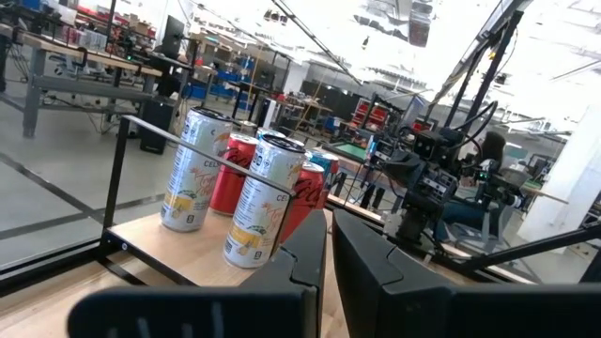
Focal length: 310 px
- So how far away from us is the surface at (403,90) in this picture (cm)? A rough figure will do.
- 473 centimetres
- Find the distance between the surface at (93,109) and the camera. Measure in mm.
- 3594 millimetres
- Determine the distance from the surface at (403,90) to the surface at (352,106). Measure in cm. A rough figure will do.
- 81 centimetres
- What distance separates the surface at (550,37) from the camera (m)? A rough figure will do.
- 3.60 metres
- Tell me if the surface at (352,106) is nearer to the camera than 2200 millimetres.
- no
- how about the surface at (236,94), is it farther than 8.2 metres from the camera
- no
